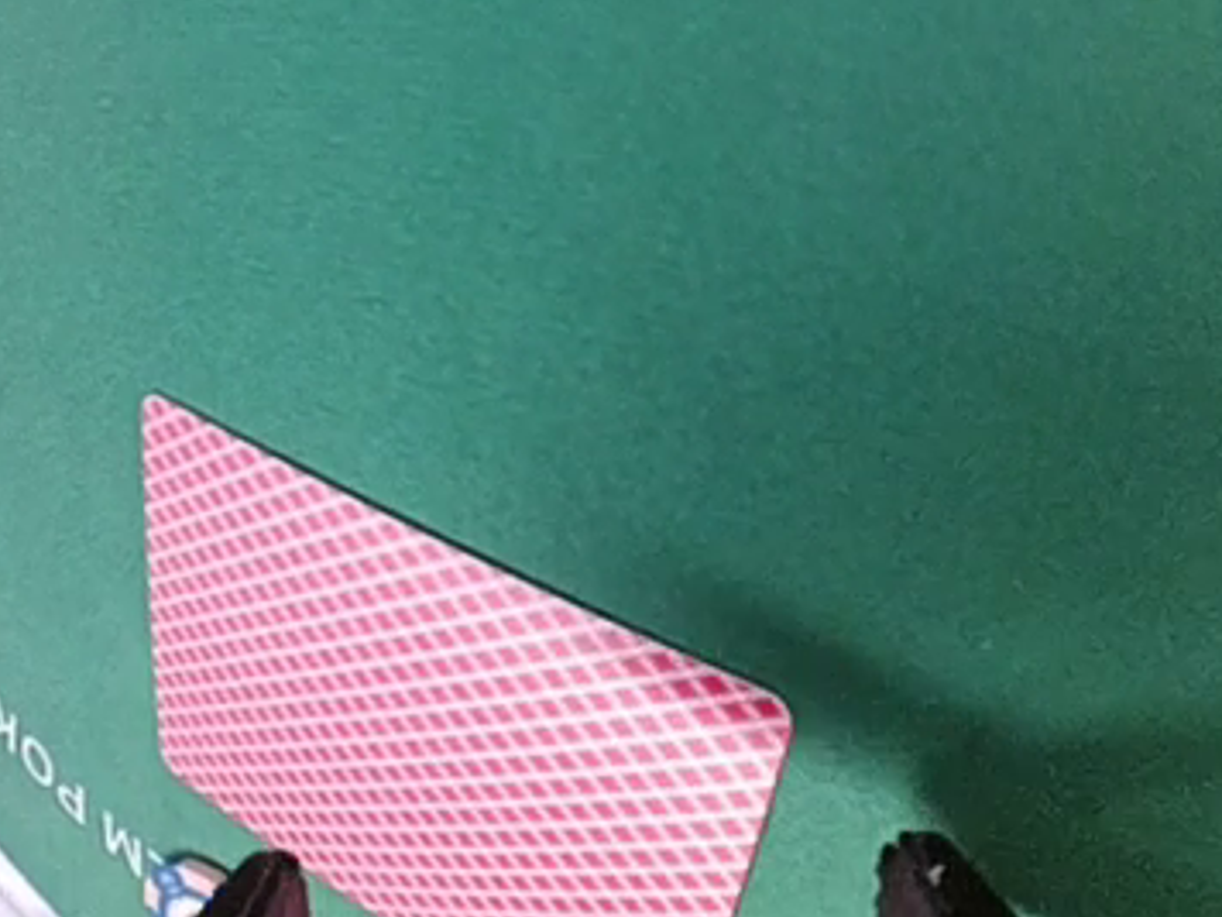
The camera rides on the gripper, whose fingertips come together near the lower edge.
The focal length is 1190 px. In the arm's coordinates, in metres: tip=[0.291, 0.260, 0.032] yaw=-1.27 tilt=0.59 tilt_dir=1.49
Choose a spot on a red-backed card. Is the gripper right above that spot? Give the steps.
Red-backed card: at (499, 767)
Going straight down, the gripper lands at: (700, 796)
Gap right in the image ≈ -0.025 m
Gap up in the image ≈ -0.005 m (as if seen from straight overhead; perspective puts the point's pixel above the landing spot)
Image right, in the arm's axes = (cos(yaw), sin(yaw)) = (cos(-1.27), sin(-1.27)) = (0.296, -0.955)
Image up, in the arm's axes = (-sin(yaw), cos(yaw)) = (0.955, 0.296)
Move = gap right × image right + gap up × image up = -0.025 × (0.296, -0.955) + (-0.005) × (0.955, 0.296) = (-0.012, 0.022) m
Target = tip + move = (0.291, 0.260) + (-0.012, 0.022) = (0.279, 0.282) m
Distance to move = √((-0.012)² + 0.022²) = 0.025 m
Lined up (within 0.02 m)? 0.025 ≥ 0.02, so no
